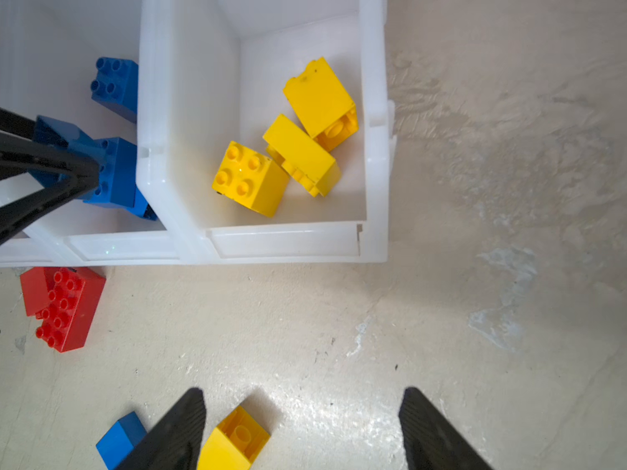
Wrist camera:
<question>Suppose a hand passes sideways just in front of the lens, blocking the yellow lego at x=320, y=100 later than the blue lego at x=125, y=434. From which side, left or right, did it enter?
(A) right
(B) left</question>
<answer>B</answer>
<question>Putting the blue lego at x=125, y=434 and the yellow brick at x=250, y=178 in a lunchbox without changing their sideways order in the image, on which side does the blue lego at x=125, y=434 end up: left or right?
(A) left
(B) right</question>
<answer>A</answer>
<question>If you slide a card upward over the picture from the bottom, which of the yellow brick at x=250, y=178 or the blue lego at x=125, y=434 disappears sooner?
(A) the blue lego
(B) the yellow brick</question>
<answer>A</answer>
